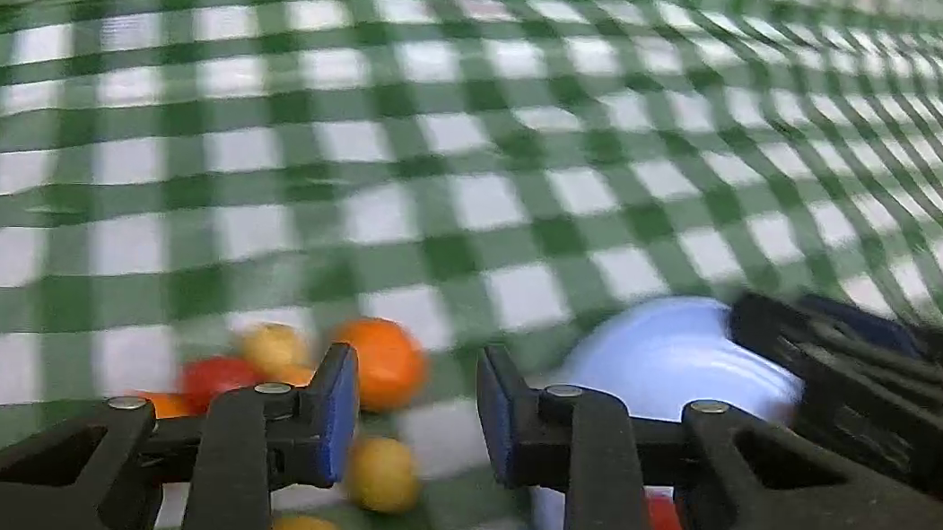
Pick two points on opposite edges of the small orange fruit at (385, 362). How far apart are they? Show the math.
True span ≈ 3.8 cm
Edge pixels: (369, 318), (401, 405)
Span in pixels = √((401 − 369)² + (405 − 318)²) = 93 px
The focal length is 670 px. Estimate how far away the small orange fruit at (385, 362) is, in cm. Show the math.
Distance = focal length × true span ÷ span in pixels = 670 × 3.8 ÷ 93 = 27.4 cm
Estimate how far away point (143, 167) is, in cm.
32.1
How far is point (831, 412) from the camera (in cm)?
12.2
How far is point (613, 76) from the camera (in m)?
0.448
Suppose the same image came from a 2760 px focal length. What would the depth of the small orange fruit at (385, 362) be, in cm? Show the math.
Distance = focal length × true span ÷ span in pixels = 2760 × 3.8 ÷ 93 = 112.8 cm
